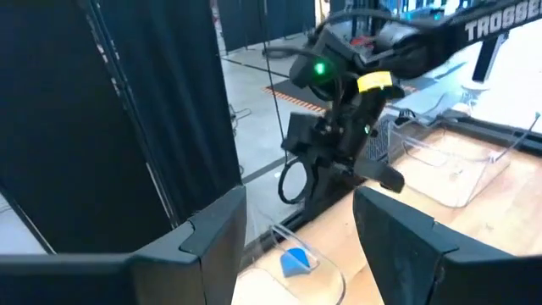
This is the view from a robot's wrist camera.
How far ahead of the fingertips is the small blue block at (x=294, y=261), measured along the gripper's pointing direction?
Approx. 0.226 meters.
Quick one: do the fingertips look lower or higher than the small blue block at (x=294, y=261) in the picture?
Higher.
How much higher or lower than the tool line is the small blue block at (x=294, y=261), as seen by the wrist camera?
Down 0.225 meters.
